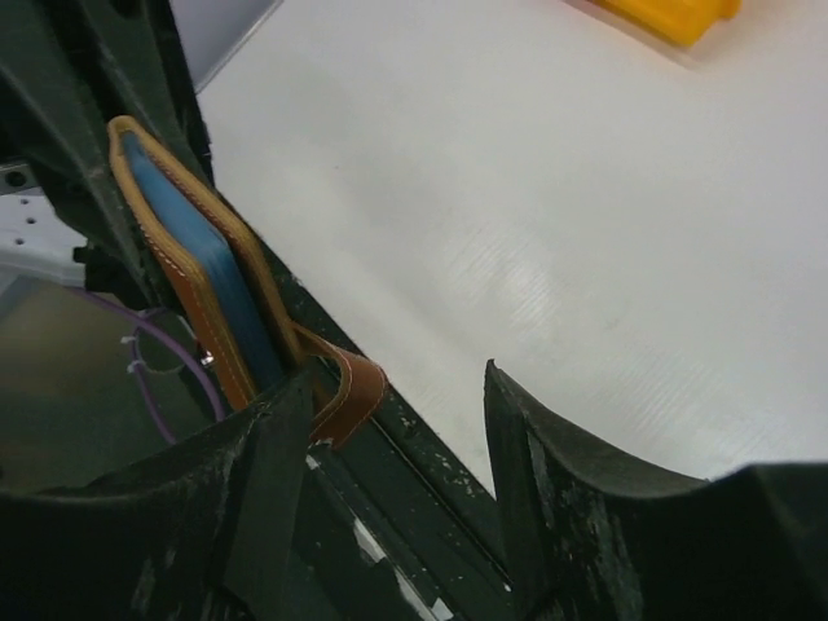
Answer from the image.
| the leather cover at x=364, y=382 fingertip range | 11 millimetres |
